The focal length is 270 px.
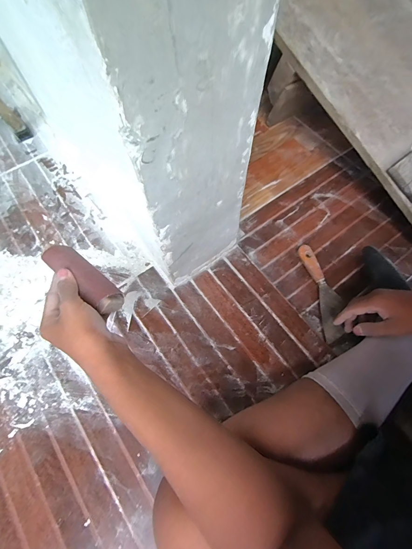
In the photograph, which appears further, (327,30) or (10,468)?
(327,30)

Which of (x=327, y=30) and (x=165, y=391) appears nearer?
(x=165, y=391)

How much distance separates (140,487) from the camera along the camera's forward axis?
1.274 ft

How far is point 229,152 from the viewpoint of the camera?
0.304 metres

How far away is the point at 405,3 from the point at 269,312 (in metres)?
0.828

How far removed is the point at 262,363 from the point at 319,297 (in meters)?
0.188

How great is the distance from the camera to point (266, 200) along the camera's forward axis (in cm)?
63.6

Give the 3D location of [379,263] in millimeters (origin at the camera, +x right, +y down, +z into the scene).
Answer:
(323, -21, 496)

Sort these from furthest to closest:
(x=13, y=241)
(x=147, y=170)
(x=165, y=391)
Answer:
(x=13, y=241) → (x=165, y=391) → (x=147, y=170)

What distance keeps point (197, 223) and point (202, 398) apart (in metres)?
0.275

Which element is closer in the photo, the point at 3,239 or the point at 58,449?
the point at 58,449

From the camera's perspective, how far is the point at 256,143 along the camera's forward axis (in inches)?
27.30

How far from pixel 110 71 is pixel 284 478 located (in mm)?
406

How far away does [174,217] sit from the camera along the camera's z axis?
335 mm

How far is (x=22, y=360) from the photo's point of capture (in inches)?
18.03

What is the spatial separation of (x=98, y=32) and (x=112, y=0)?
0.016 metres

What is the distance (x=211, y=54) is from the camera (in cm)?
19.7

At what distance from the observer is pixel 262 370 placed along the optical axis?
1.471 ft

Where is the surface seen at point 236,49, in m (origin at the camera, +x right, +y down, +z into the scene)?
(0.024, -0.177, 0.209)

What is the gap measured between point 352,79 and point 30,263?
0.769 metres

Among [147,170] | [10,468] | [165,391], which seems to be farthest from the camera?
[10,468]

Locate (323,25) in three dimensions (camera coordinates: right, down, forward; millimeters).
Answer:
(255, -541, 578)

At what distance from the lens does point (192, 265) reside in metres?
0.476
